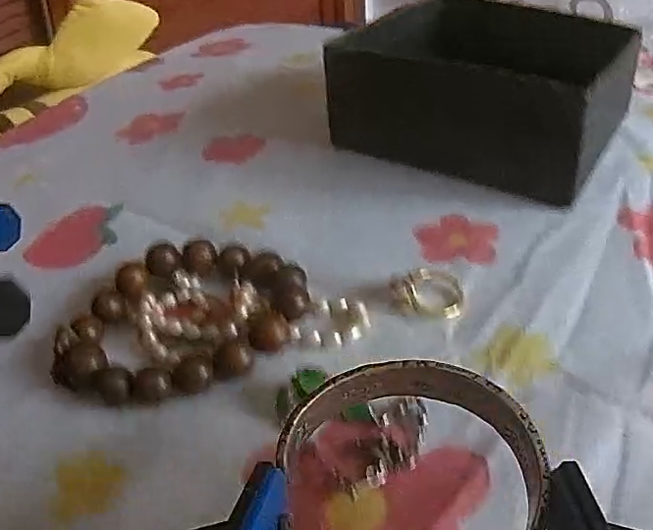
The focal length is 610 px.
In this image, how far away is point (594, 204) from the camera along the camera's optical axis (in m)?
0.250

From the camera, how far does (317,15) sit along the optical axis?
1.365 meters

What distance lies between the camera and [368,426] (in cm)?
16.9

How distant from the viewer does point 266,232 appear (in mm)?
253

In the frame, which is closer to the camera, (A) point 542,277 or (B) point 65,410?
(B) point 65,410

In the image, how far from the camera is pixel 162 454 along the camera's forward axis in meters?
0.169

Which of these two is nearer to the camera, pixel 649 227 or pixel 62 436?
pixel 62 436

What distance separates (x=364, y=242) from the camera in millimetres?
241

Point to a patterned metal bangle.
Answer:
[499, 397]

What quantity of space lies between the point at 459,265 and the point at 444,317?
0.030 metres

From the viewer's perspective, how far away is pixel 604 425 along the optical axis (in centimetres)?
15.8

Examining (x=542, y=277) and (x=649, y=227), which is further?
(x=649, y=227)

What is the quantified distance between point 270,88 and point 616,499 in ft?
1.083

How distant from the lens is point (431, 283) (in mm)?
217

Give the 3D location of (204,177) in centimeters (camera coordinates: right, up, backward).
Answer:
(-6.2, 4.5, -30.1)

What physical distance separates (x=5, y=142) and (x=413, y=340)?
348mm

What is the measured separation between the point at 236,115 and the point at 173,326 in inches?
7.60

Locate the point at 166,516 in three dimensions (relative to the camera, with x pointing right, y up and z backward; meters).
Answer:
(-0.046, -0.067, -0.152)
